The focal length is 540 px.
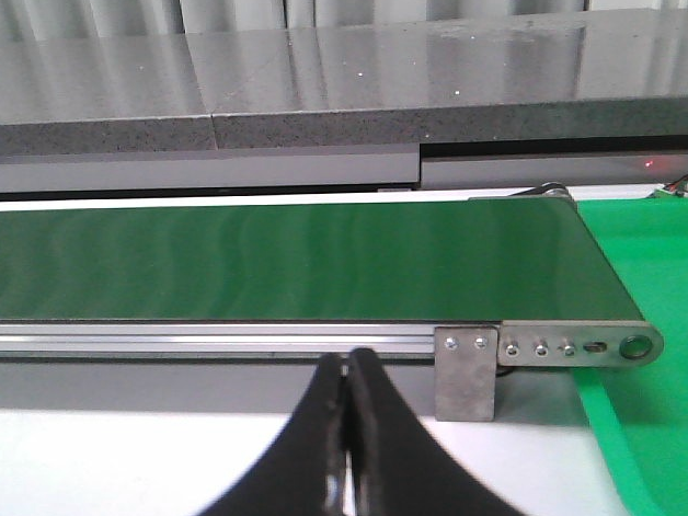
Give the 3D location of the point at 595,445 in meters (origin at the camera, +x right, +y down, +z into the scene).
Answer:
(0.138, 0.103, 0.303)

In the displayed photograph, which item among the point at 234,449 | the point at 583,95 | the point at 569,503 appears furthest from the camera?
the point at 583,95

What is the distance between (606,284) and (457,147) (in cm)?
30.8

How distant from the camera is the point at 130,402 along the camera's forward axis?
35.3 centimetres

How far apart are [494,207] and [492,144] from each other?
204mm

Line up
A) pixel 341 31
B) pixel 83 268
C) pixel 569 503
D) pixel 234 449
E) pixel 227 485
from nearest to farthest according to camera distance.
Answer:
pixel 569 503, pixel 227 485, pixel 234 449, pixel 83 268, pixel 341 31

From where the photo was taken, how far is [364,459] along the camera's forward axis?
3.11 inches

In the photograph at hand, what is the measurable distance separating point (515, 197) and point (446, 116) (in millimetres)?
165

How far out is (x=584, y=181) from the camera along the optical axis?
0.59 meters

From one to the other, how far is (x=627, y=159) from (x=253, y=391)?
458mm

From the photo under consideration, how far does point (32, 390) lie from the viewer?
1.212 ft

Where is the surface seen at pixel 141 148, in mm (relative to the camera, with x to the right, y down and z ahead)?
(-222, -121, 593)

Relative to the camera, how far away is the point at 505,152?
58.6 cm

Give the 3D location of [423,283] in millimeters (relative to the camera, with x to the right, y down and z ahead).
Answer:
(48, 15, 325)

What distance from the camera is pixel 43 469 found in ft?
1.02

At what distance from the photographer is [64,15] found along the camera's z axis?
3.853ft

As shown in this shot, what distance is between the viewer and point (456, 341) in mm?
292

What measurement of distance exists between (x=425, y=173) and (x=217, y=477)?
40.3 centimetres

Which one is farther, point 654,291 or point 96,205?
point 96,205

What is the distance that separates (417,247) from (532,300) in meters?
0.09

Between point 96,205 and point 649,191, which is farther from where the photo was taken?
point 96,205

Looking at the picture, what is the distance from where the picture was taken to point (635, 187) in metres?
0.57

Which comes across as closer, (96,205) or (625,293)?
(625,293)
